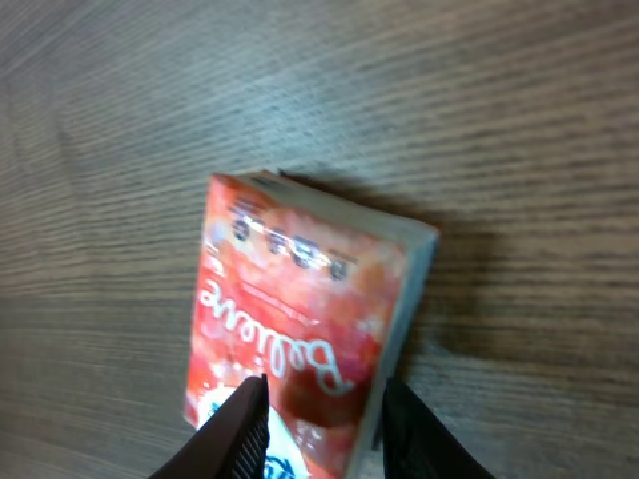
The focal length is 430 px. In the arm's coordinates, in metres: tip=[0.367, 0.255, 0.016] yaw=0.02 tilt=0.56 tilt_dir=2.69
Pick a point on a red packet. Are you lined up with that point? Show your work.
Red packet: at (316, 264)
Going straight down, the gripper lands at: (323, 396)
Error right in the image ~ 0.000 m
Error up in the image ~ 0.030 m
Image right, in the arm's axes = (cos(yaw), sin(yaw)) = (cos(0.02), sin(0.02)) = (1.000, 0.020)
Image up, in the arm's axes = (-sin(yaw), cos(yaw)) = (-0.020, 1.000)
Move = error right * image right + error up * image up = 0.000 * (1.000, 0.020) + 0.030 * (-0.020, 1.000) = (-0.001, 0.030) m
Target = tip + move = (0.367, 0.255) + (-0.001, 0.030) = (0.366, 0.285) m
Length of the move = sqrt((-0.001)**2 + 0.030**2) = 0.030 m
Lined up (within 0.02 m)? 0.030 >= 0.02, so no
